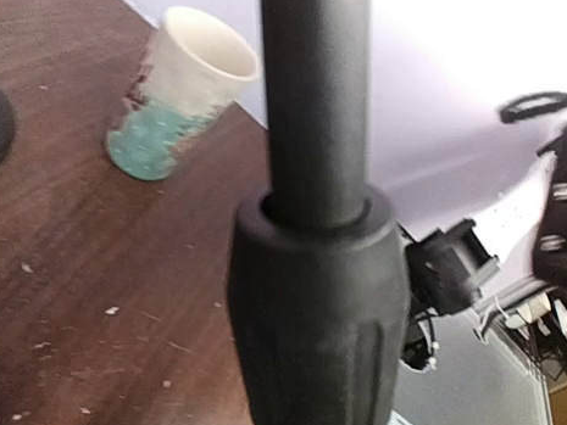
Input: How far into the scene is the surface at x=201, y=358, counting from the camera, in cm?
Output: 29.5 cm
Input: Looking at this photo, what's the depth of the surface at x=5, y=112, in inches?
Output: 11.1 in
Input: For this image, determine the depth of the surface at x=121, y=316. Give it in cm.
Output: 27.3 cm
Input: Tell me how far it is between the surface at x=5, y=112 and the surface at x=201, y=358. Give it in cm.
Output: 25.7 cm
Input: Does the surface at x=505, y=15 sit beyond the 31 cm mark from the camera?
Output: yes
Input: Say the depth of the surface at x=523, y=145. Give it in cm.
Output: 53.2 cm
